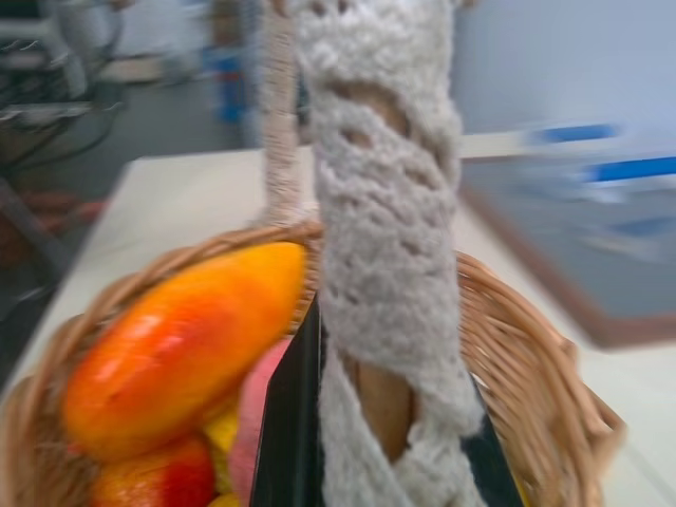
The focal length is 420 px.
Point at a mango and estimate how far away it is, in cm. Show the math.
Position in the image: (172, 475)
Edge pixels: (100, 471), (212, 471)
Apparent size = 212 - 100 = 112 px
True size: about 4.2 cm
Depth = focal length * true size / apparent size = 420 * 4.2 / 112 = 15.8 cm
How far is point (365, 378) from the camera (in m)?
0.057
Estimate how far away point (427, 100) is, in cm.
5.7
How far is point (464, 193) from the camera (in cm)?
55.1
